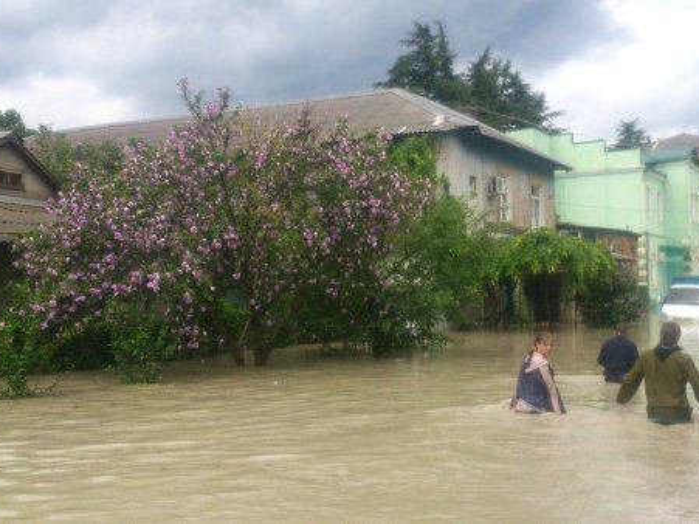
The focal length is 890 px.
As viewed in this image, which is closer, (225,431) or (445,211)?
(225,431)

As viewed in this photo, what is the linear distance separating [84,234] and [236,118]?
355 centimetres

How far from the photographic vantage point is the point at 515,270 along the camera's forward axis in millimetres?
30533

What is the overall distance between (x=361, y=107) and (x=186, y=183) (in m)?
18.2

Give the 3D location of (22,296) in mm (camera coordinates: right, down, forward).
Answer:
(-5508, 587, 15176)

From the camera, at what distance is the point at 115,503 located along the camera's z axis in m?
6.77

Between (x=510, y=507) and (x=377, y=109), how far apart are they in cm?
2678

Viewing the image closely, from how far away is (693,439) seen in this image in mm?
9289

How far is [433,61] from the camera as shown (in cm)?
5057

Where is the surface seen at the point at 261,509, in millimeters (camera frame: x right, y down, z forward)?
(-647, 1810, 6561)

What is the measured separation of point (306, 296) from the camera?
60.3 ft

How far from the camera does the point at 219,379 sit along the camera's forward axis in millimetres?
16269

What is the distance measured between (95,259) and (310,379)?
431cm

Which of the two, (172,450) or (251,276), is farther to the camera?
(251,276)

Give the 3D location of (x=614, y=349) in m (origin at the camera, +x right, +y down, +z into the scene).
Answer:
(4.01, 1.33, 13.46)

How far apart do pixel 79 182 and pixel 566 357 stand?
1157cm

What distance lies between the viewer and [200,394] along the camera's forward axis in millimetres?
14018

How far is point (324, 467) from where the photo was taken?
26.4 feet

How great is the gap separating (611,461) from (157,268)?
8.91 metres

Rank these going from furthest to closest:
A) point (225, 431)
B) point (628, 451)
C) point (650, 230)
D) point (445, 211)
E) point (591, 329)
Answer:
point (650, 230) > point (591, 329) > point (445, 211) > point (225, 431) > point (628, 451)

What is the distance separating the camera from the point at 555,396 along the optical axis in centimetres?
1108

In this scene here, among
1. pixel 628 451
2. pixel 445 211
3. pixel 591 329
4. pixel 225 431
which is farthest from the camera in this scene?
pixel 591 329

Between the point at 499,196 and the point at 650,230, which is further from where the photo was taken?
the point at 650,230
